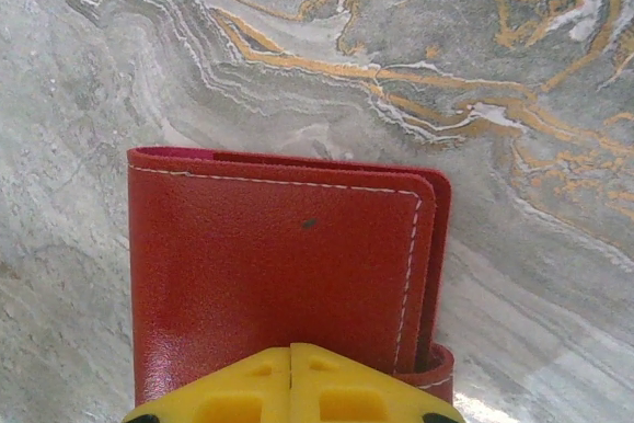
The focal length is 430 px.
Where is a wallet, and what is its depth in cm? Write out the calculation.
Location: (263, 251)
Edge pixels: (131, 275), (440, 273)
Span in pixels = √((440 - 131)² + (275 - 273)²) = 309 px
Physical span ≈ 7.2 cm
Depth = focal length × physical span / span in pixels = 430 × 7.2 / 309 = 10.0 cm
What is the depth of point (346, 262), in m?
0.09
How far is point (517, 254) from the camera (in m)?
0.09
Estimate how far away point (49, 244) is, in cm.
13.8
